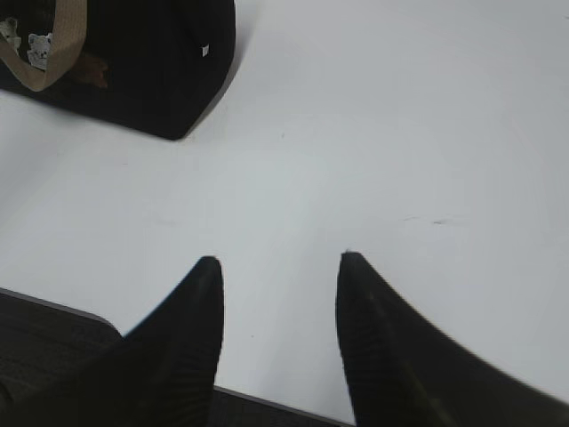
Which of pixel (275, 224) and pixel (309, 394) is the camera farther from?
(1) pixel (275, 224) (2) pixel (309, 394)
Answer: (1) pixel (275, 224)
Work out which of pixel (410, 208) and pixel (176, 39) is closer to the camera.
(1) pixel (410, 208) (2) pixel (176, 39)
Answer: (2) pixel (176, 39)
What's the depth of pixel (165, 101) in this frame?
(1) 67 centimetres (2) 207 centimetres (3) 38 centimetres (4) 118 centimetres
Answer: (3) 38 centimetres
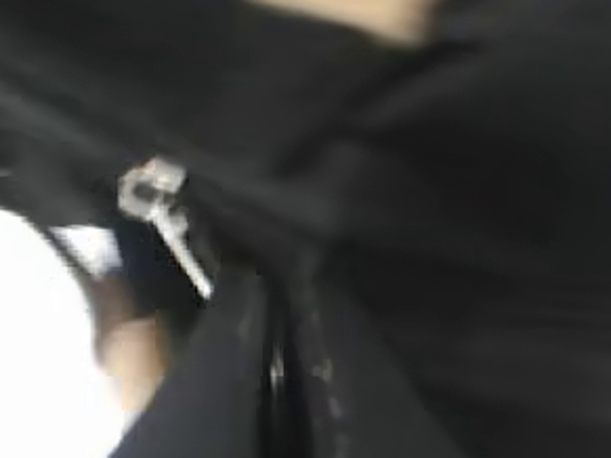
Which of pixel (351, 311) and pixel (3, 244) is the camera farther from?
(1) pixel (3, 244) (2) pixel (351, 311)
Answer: (1) pixel (3, 244)
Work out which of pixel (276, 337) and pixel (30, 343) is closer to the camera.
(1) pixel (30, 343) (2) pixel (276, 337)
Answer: (2) pixel (276, 337)
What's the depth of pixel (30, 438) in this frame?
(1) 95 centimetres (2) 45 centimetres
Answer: (2) 45 centimetres
